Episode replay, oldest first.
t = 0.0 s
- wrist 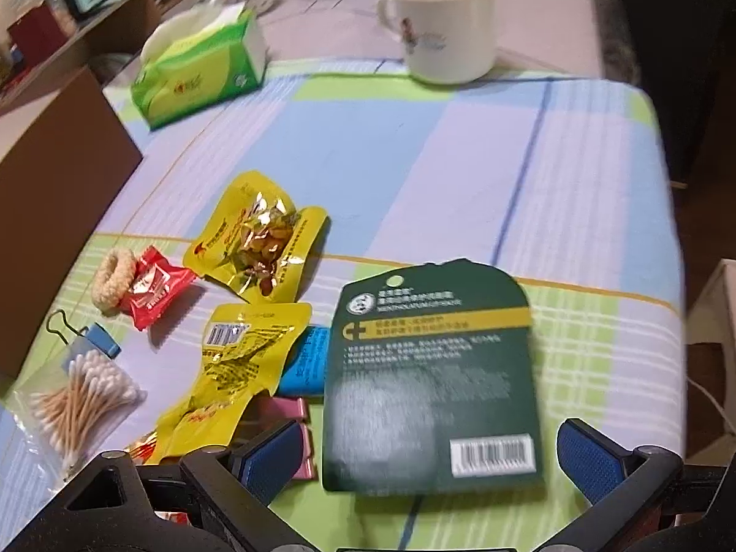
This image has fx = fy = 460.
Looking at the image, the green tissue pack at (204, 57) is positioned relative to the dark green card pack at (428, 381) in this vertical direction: up.
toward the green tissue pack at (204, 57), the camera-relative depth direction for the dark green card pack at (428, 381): farther
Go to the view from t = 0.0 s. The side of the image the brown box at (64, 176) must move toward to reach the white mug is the right.
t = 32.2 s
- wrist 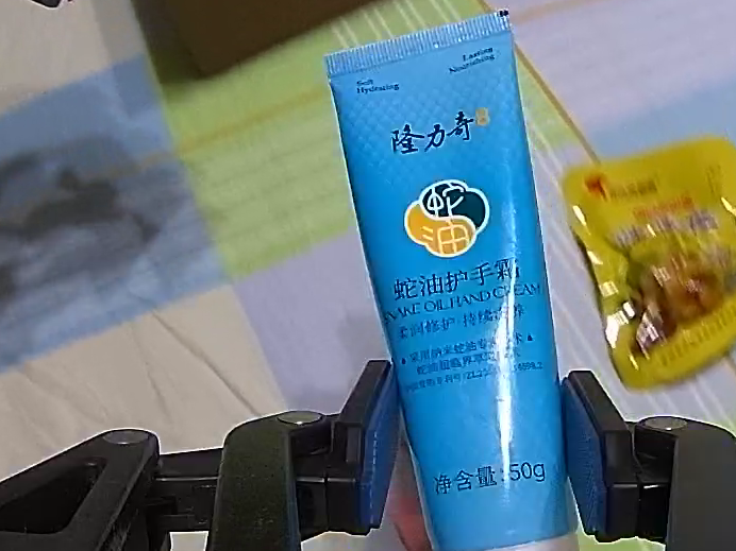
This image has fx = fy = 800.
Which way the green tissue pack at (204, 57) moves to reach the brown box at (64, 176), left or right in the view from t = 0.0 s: left.
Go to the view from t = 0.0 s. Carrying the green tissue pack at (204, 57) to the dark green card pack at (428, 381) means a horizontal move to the right in the frame.
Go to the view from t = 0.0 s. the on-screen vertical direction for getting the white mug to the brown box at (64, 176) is down
